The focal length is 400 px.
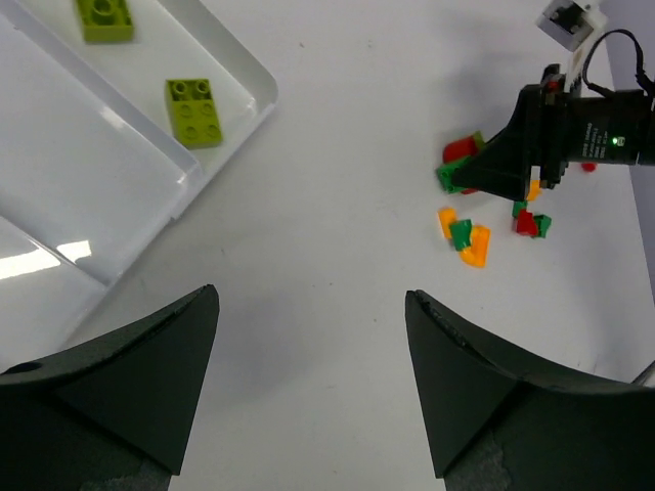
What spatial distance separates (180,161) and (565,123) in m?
0.312

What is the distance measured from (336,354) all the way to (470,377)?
0.966 ft

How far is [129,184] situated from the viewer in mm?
285

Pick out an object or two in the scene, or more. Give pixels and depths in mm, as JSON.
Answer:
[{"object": "white tray", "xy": [260, 92], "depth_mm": 326}]

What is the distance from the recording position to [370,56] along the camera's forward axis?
0.407 meters

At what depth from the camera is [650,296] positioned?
2.308 ft

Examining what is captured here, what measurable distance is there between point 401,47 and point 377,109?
0.084 meters

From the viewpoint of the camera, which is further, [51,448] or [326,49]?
[326,49]

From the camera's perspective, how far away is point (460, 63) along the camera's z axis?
0.476 meters

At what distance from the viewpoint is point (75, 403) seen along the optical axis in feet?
0.221

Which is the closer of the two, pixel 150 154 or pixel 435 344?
pixel 435 344

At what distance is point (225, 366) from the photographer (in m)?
0.317

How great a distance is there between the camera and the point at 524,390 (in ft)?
0.202

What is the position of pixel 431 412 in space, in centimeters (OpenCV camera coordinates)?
(3.0, 4.8, 11.5)

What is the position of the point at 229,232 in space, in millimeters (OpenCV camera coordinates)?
(-78, -12, 324)

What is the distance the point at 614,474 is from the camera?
0.154 feet

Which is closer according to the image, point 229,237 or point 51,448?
point 51,448

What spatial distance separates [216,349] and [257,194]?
13.0 centimetres
